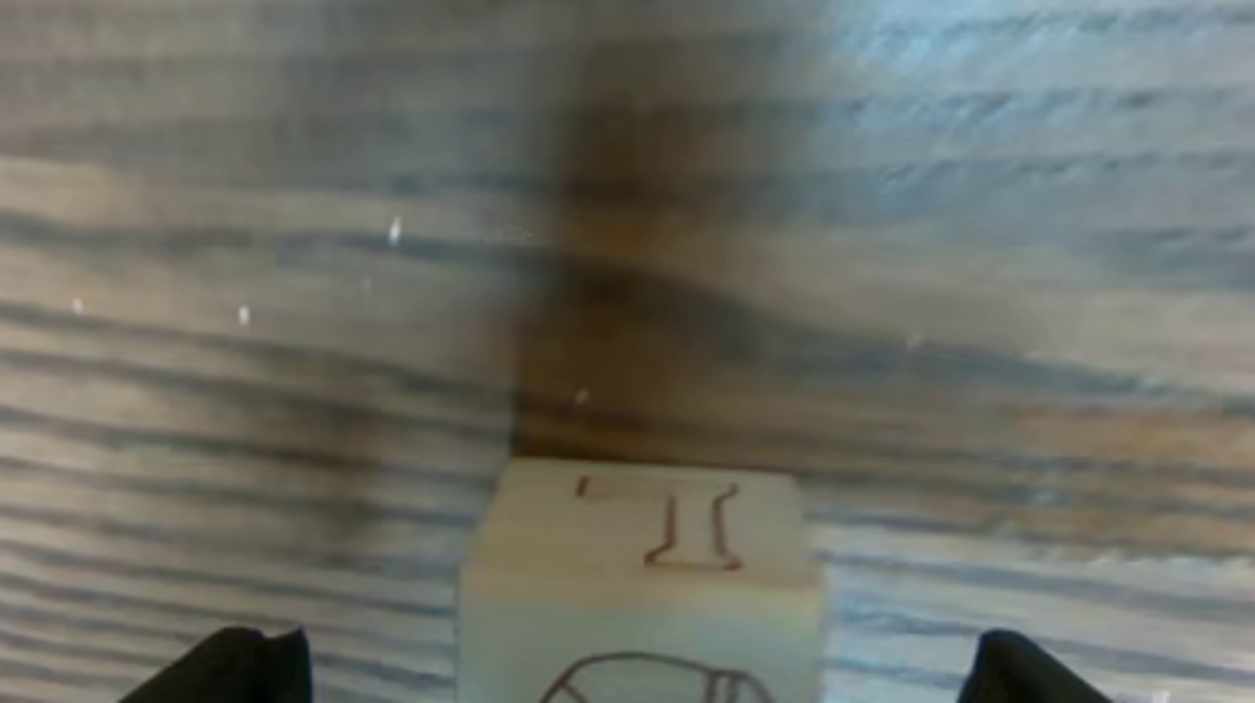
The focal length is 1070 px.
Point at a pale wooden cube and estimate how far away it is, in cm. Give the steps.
Position in the image: (638, 576)
Opposite edges: (462, 668), (816, 691)
Size in pixels = sqrt((816 - 462)^2 + (691 - 668)^2) = 355 px
Actual size ≈ 2.9 cm
Distance = focal length * actual size / size in pixels = 1070 * 2.9 / 355 = 8.7 cm
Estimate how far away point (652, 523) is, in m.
0.100
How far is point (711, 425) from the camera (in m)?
0.113
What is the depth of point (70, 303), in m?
0.117
